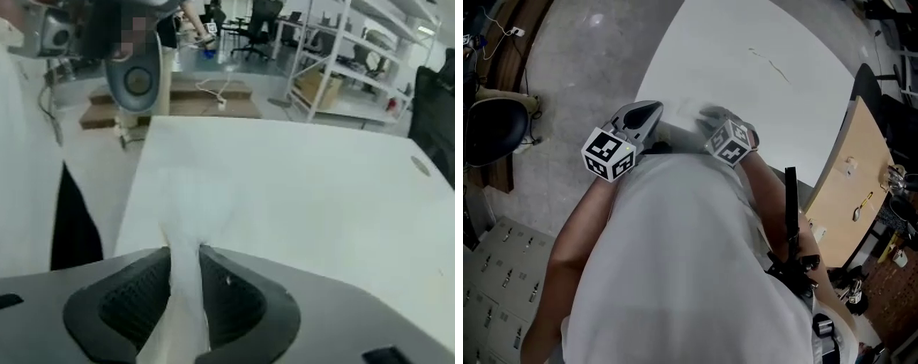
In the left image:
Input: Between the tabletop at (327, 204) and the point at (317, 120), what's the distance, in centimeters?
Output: Roughly 218.9 centimeters in a straight line.
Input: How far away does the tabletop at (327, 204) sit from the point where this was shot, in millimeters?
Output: Maybe 176 millimeters.
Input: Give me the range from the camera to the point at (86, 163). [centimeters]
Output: Roughly 111.0 centimeters from the viewpoint.
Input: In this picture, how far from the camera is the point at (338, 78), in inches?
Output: Roughly 62.9 inches.
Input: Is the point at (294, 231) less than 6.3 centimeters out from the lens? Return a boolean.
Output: false
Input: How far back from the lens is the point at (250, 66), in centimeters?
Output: Roughly 235.5 centimeters from the viewpoint.
